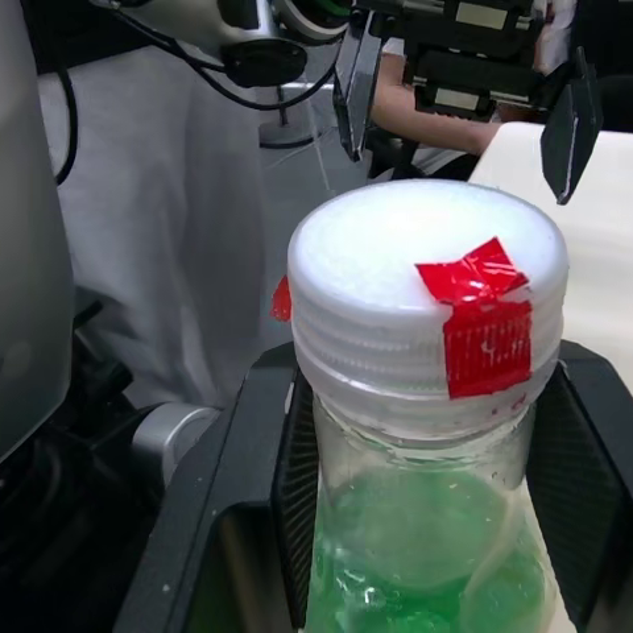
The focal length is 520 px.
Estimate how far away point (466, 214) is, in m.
0.069
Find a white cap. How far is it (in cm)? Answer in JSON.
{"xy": [367, 317], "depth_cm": 5.7}
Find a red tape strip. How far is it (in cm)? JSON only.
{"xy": [487, 329], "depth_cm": 5.6}
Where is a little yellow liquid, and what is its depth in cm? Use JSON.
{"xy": [416, 554], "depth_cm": 8.4}
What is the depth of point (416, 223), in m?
0.068
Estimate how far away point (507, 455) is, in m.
0.074
